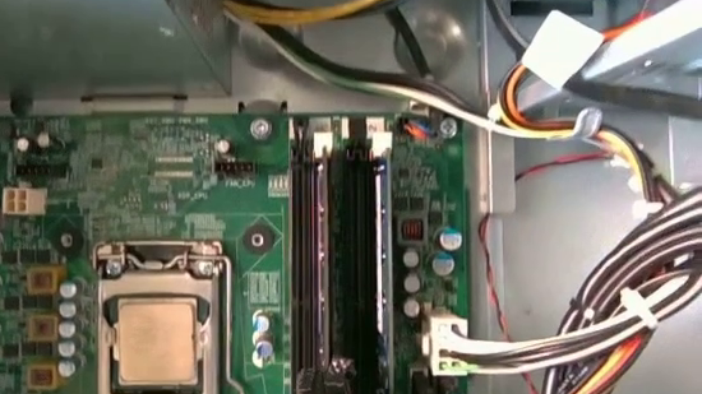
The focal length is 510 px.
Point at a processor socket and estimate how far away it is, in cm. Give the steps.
Location: (156, 339)
Edges: (98, 330), (220, 330)
Span in the image = 220 − 98 = 122 px
Real span ≈ 4.6 cm
Distance = focal length × real span / span in the image = 510 × 4.6 / 122 = 19.2 cm
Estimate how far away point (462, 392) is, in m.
0.18
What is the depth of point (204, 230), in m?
0.20
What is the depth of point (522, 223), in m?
0.21
